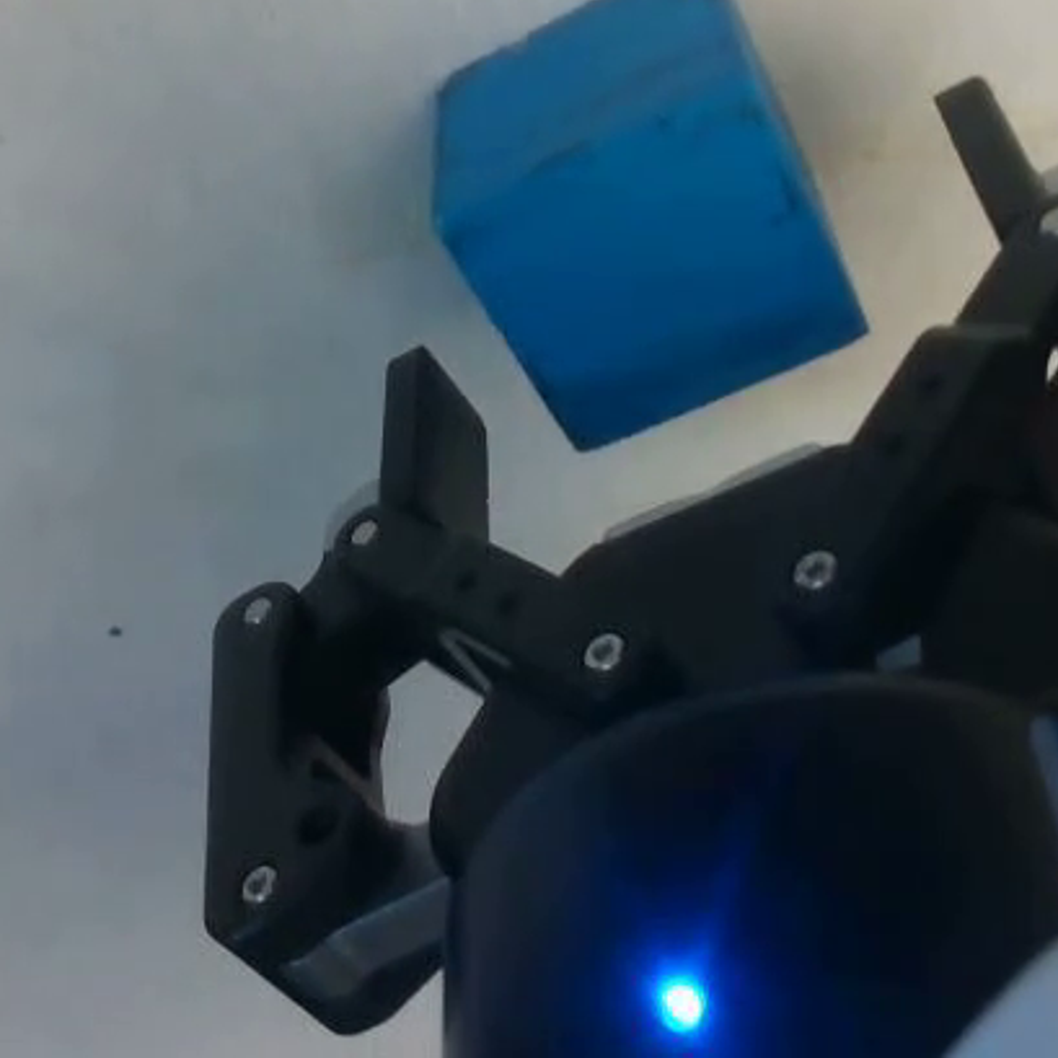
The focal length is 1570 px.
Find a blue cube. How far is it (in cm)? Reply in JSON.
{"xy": [624, 203], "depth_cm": 22.3}
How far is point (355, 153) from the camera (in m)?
0.274
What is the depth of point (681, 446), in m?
0.313
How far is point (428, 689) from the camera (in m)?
0.354
